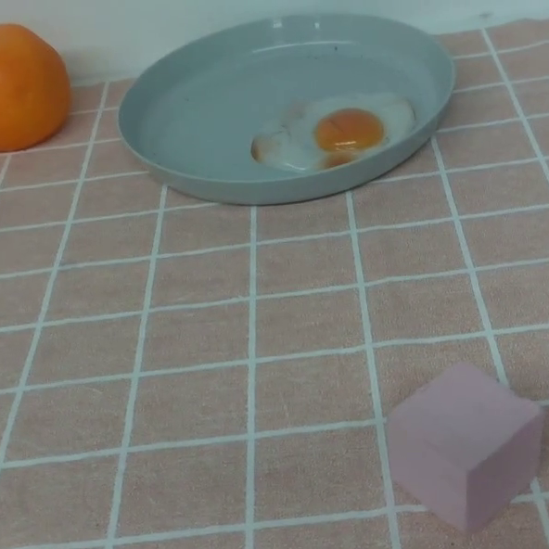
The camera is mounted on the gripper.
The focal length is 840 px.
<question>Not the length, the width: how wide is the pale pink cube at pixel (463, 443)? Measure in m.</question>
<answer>0.049 meters.</answer>
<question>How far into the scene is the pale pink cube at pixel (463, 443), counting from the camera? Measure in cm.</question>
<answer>25.1 centimeters.</answer>
